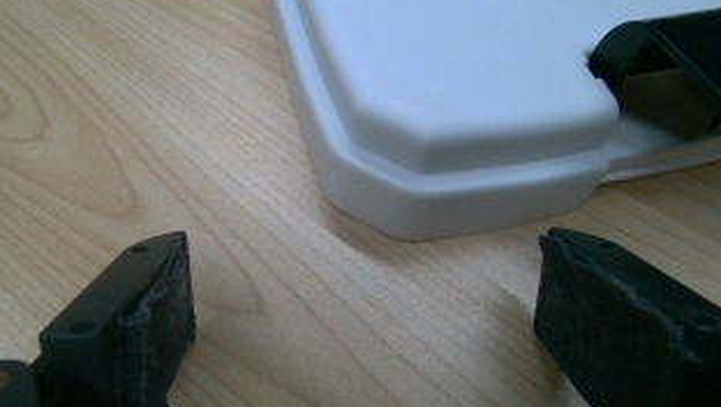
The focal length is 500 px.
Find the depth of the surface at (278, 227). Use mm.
115

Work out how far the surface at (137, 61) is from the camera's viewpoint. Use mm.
140

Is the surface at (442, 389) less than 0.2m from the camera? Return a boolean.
true

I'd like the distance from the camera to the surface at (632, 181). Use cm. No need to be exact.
13

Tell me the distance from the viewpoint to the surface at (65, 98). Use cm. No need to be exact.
13

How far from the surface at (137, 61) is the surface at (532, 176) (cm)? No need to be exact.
11

